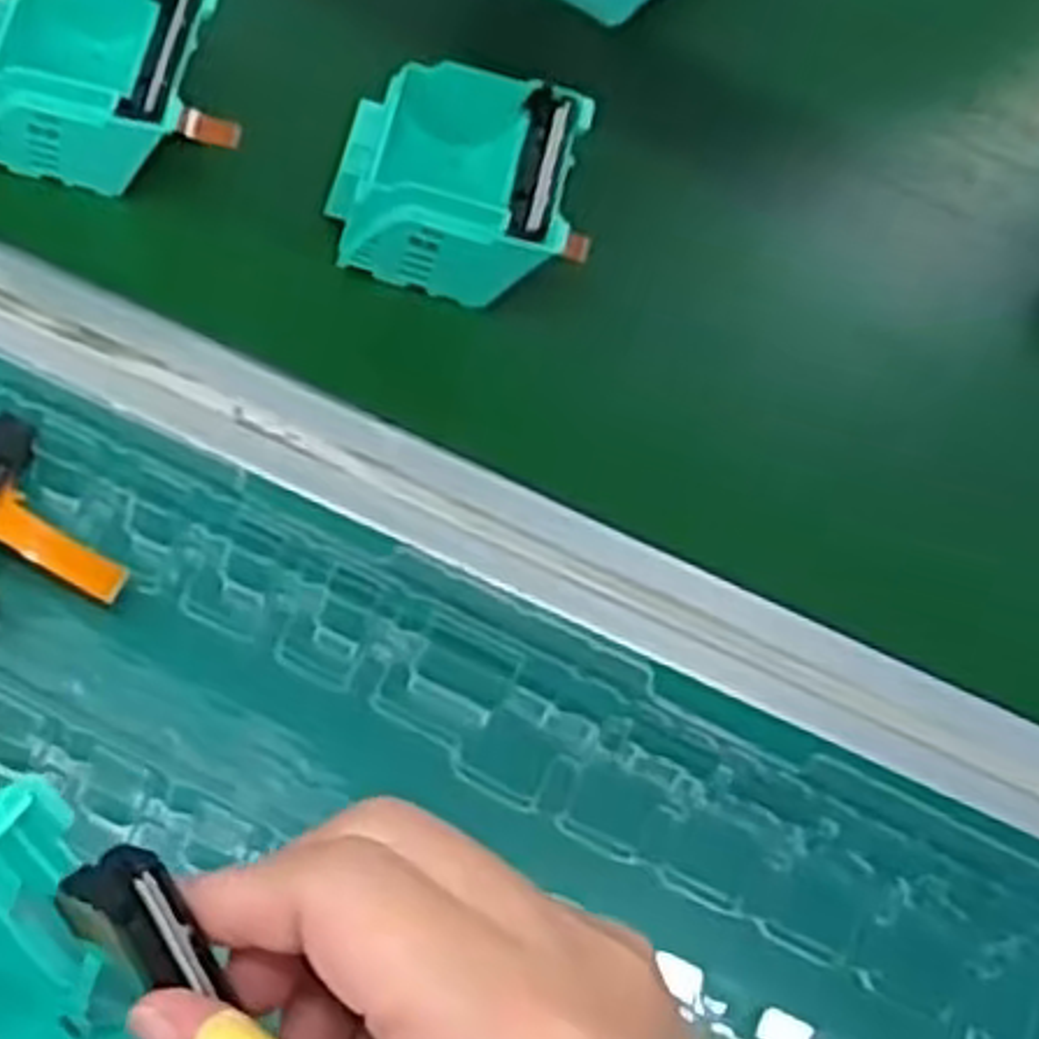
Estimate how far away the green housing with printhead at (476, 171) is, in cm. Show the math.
Edges: (328, 193), (564, 191)
Real size ≈ 8.3 cm
Size in pixels = √((564 − 328)² + (193 − 191)²) = 236 px
Focal length ≈ 1430 px
Depth = focal length × real size ÷ size in pixels = 1430 × 8.3 ÷ 236 = 50.3 cm
